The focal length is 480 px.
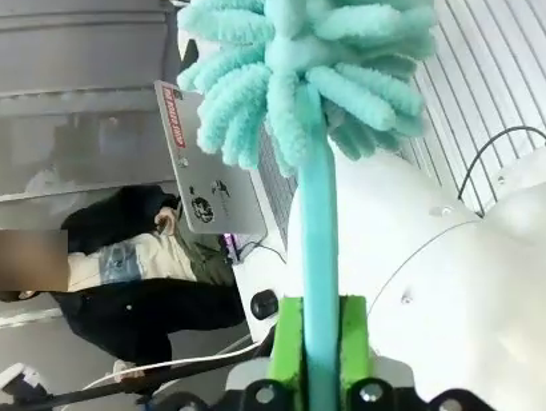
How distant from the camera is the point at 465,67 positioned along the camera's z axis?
633 millimetres

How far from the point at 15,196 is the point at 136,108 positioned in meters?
1.12

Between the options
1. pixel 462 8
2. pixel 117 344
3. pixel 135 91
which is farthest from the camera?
pixel 135 91

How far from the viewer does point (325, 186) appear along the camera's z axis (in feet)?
0.38

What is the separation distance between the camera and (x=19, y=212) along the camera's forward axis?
2.93m

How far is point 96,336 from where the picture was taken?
1.63 meters

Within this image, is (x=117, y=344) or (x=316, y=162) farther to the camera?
(x=117, y=344)

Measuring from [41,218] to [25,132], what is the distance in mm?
624

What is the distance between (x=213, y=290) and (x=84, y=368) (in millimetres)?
1756

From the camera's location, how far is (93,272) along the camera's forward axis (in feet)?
5.41

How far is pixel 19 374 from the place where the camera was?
3.559 ft

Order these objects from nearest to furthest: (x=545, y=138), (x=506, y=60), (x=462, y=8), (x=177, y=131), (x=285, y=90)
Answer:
(x=285, y=90)
(x=545, y=138)
(x=506, y=60)
(x=462, y=8)
(x=177, y=131)

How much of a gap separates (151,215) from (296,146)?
170.8 cm

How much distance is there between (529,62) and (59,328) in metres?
3.06

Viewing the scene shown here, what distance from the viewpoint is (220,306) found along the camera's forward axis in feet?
5.66

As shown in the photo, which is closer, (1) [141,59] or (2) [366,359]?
(2) [366,359]

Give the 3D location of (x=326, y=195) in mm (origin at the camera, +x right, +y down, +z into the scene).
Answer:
(13, -2, 116)

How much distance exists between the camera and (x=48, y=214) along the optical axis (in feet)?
9.93

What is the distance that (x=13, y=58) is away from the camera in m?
3.11

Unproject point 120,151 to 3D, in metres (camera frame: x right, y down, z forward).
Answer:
(-1.126, -0.391, 3.409)

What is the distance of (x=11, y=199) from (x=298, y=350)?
333.0cm

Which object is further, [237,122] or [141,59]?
[141,59]

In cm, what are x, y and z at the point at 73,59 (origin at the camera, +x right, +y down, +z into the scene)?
(-153.1, -109.3, 334.1)
